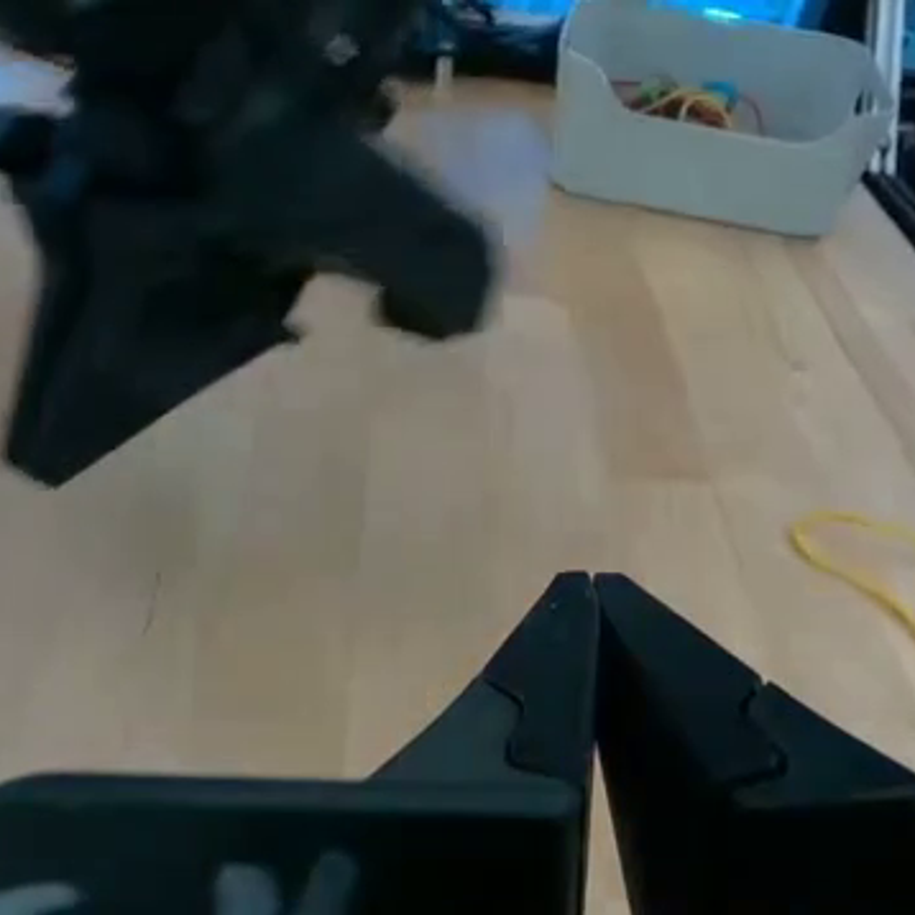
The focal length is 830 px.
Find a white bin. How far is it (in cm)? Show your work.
Location: (770, 180)
Opposite edges: (558, 94), (878, 145)
Apparent span = sqrt((878 - 558)^2 + (145 - 94)^2) = 324 px
Physical span ≈ 18.3 cm
Depth = focal length * physical span / apparent span = 830 * 18.3 / 324 = 46.9 cm
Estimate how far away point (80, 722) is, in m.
0.237
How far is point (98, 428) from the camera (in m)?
0.218
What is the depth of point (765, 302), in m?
0.450
